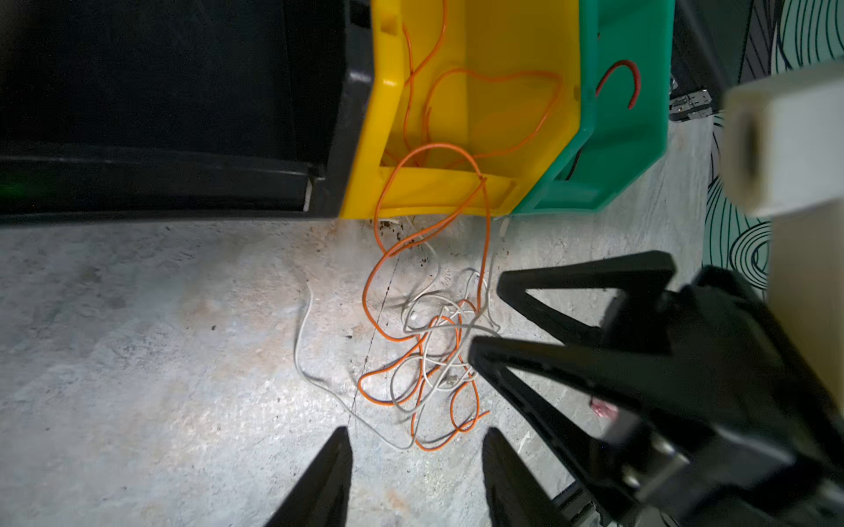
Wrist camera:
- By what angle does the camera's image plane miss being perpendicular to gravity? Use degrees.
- 34 degrees
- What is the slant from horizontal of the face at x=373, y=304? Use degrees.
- 0 degrees
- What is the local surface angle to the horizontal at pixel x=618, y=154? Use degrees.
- 87 degrees
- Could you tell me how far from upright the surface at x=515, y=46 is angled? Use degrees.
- 1 degree
